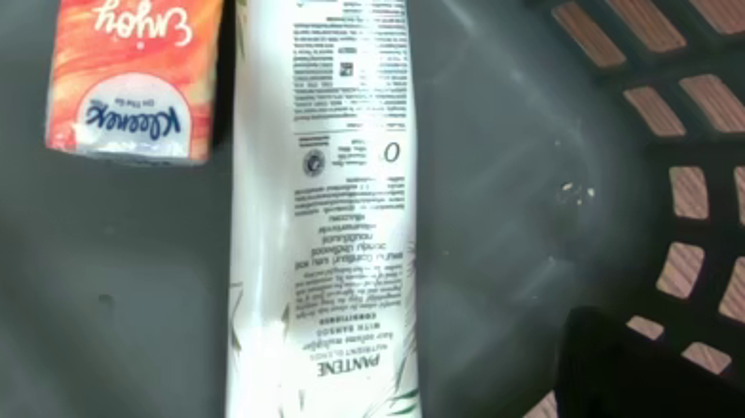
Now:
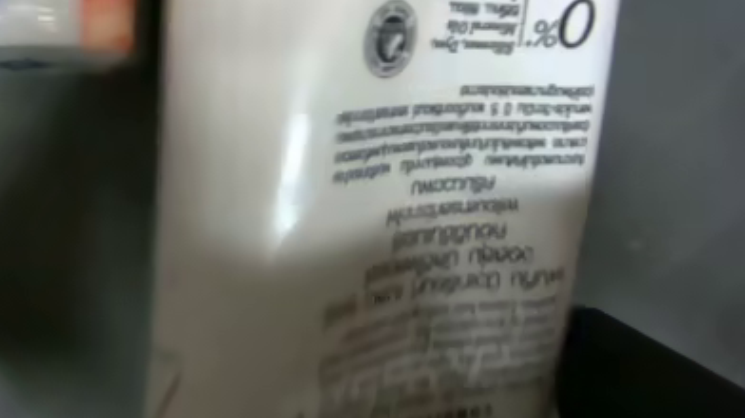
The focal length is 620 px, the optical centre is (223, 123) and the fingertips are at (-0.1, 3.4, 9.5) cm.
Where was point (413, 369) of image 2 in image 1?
[336, 294]
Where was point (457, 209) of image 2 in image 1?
[349, 227]
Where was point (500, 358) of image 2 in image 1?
[376, 291]
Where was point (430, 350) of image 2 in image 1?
[343, 286]
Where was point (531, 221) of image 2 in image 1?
[383, 232]
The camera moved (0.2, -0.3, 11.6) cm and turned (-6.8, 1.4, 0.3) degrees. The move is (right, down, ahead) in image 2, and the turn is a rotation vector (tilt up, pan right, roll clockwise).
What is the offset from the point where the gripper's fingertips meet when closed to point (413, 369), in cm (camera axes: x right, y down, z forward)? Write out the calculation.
Match in image 1: (336, 294)
Lens distortion: small
Without the rotation = (336, 294) rotated by (6.8, -1.4, -0.3) degrees = (318, 216)
Shift in y = 216 - 369 = -153 px
Pixels from centre = 216 - 123 = 93 px
Depth = (focal length · move down - pixels from centre · move ahead) / shift = (620 · (-0.3) - 93 · 11.6) / (-153) = (-186 - 1078.8) / (-153) = -1264.8 / (-153) = 8.3 cm
Right of the camera = (x - centre x) · depth / focal length = (413 - 223) · 8.3 / 620 = 2.5 cm
Down from the camera = (y - centre y) · depth / focal length = (369 - 123) · 8.3 / 620 = 3.3 cm
From the fingertips = (right, down, depth) - fingertips = (2.5, 3.3, 8.3) - (-0.1, 3.4, 9.5) = (2.6, -0.1, -1.2) cm
Between the fingers? maybe
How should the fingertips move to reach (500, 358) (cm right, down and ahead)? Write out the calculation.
Match in image 1: (376, 291)
Lens distortion: small
Without the rotation = (376, 291) rotated by (6.8, -1.4, -0.3) degrees = (357, 213)
Shift in y = 213 - 358 = -145 px
Pixels from centre = 213 - 123 = 90 px
Depth = (focal length · move down - pixels from centre · move ahead) / shift = (620 · (-0.3) - 90 · 11.6) / (-145) = (-186 - 1044) / (-145) = -1230 / (-145) = 8.5 cm
Right of the camera = (x - centre x) · depth / focal length = (500 - 223) · 8.5 / 620 = 3.8 cm
Down from the camera = (y - centre y) · depth / focal length = (358 - 123) · 8.5 / 620 = 3.2 cm
From the fingertips = (right, down, depth) - fingertips = (3.8, 3.2, 8.5) - (-0.1, 3.4, 9.5) = (3.9, -0.2, -1.0) cm
Between the fingers? maybe
